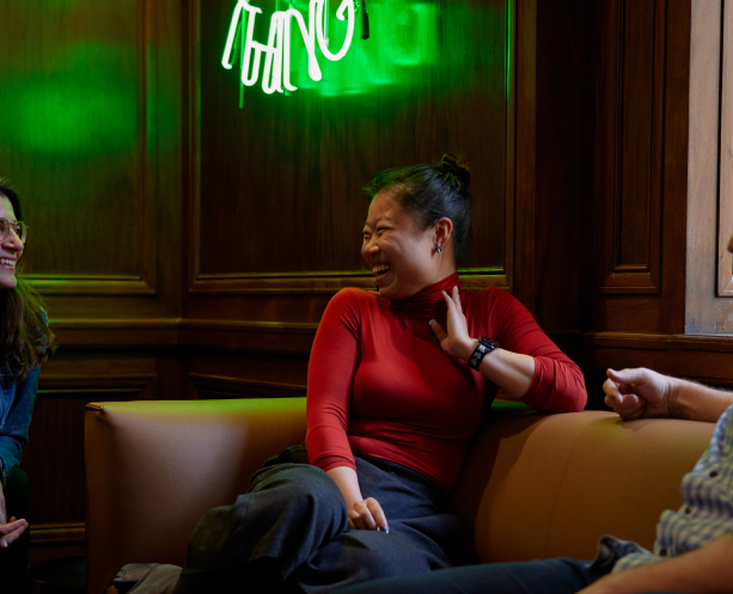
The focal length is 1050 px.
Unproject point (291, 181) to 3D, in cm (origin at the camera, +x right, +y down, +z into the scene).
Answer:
(-24, -37, 335)

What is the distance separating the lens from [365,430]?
222 centimetres

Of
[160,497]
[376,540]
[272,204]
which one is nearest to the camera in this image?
[376,540]

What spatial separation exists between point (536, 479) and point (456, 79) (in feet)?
3.70

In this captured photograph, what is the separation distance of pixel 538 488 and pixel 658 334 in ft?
1.68

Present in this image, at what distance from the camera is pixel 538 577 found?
153 cm

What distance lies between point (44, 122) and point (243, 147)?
0.68m

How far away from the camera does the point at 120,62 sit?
371 centimetres

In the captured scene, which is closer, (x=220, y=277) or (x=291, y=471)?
(x=291, y=471)

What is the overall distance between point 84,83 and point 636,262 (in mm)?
2122

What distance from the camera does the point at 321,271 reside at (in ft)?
10.6

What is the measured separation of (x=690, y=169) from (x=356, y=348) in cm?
81

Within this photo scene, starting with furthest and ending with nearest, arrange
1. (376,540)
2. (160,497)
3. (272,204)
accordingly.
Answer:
(272,204) → (160,497) → (376,540)

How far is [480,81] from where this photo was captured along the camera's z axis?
2616 millimetres

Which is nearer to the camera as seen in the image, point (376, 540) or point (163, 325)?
point (376, 540)

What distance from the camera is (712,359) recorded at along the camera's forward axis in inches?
85.3

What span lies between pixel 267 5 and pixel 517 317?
166 cm

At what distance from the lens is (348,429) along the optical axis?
7.37 feet

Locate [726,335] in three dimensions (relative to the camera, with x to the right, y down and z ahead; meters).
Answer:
(0.75, 0.08, 2.20)

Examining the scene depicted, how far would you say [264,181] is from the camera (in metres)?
3.47

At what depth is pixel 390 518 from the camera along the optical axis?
6.75ft

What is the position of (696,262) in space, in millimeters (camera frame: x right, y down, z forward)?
(711, -74, 2285)

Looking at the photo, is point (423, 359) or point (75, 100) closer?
point (423, 359)
